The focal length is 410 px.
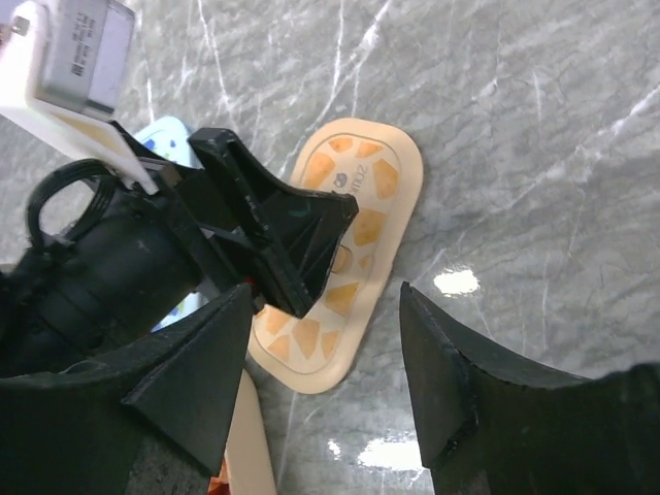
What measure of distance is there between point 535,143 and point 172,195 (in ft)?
0.622

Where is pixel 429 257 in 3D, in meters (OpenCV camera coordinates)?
(0.056, 0.007, 0.247)

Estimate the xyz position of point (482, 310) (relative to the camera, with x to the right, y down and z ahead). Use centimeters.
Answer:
(8.0, 3.6, 22.5)

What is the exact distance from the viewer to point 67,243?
16.7 centimetres

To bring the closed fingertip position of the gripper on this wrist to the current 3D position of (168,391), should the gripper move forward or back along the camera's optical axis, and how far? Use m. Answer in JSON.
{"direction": "back", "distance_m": 0.071}

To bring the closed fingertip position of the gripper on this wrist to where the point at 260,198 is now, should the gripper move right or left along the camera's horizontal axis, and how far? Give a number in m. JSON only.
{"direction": "left", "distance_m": 0.029}

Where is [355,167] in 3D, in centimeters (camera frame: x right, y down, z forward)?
(1.2, -5.3, 27.7)

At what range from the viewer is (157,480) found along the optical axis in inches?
3.05

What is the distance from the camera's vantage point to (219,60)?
0.391m

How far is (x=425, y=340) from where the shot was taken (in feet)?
0.338

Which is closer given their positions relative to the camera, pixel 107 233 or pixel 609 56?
pixel 107 233

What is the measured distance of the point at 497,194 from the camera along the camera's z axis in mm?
230

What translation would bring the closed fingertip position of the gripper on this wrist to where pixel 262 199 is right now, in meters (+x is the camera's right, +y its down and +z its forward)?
(-0.029, -0.039, 0.034)

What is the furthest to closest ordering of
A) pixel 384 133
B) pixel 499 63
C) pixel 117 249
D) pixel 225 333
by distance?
pixel 384 133 → pixel 499 63 → pixel 117 249 → pixel 225 333

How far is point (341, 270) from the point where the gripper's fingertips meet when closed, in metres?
0.129

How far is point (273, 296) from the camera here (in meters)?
0.203

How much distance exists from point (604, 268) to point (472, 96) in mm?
124

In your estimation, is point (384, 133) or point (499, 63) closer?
point (499, 63)

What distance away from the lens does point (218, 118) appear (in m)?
0.379

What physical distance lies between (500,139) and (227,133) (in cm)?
16.0

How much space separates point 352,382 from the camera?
0.262 m

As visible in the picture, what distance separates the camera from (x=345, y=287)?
274 millimetres

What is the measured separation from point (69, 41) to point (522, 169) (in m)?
0.214

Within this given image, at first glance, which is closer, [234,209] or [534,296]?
[234,209]

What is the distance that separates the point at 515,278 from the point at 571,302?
29 millimetres

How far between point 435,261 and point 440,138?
77 millimetres

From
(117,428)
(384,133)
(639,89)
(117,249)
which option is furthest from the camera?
(384,133)
